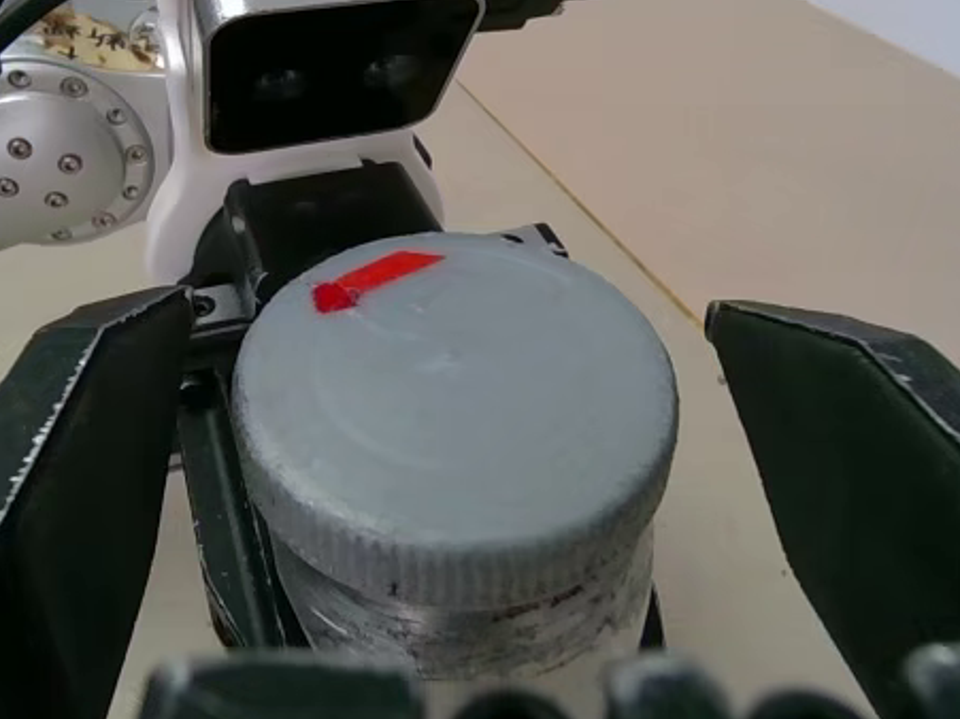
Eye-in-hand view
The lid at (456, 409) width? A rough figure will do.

Edge to edge, the lid at (456, 409) spans 2 in.

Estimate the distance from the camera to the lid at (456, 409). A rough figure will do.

In this image, the depth of the lid at (456, 409) is roughly 3 in.

